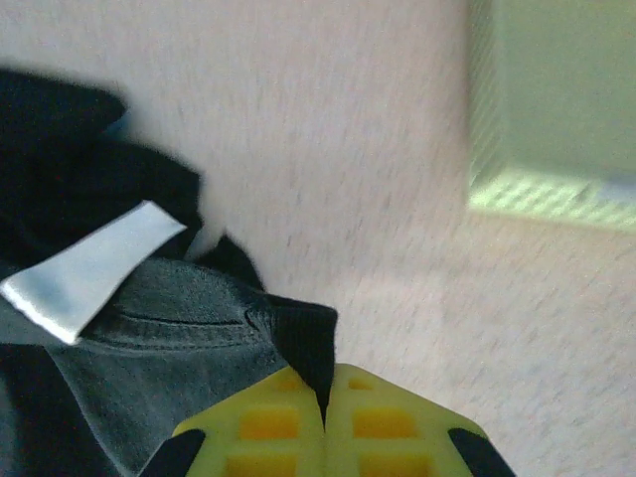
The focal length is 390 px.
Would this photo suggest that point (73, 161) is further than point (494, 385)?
Yes

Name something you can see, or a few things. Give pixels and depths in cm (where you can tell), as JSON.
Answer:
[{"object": "blurred green block", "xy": [552, 99], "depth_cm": 36.3}, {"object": "ribbed black hem", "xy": [303, 343]}, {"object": "white label", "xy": [88, 268]}]

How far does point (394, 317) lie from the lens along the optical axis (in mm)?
299

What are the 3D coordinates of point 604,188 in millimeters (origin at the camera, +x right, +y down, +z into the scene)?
(181, -34, 245)

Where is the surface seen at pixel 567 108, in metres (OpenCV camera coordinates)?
(0.233, -0.125, 0.360)

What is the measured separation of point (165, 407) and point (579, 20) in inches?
20.48

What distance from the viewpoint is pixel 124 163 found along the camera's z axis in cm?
31.9

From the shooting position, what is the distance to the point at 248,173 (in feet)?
1.096

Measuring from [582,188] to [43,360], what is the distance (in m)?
0.384

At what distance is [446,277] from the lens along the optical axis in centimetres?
31.0

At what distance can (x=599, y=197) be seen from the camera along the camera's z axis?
10.18 inches

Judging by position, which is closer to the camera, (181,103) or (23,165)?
(23,165)

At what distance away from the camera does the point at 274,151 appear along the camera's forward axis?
0.342 m

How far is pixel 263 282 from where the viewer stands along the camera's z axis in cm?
30.5

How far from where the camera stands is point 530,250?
0.319 m

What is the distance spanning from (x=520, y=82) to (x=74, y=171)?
404 millimetres

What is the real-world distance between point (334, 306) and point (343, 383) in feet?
0.724
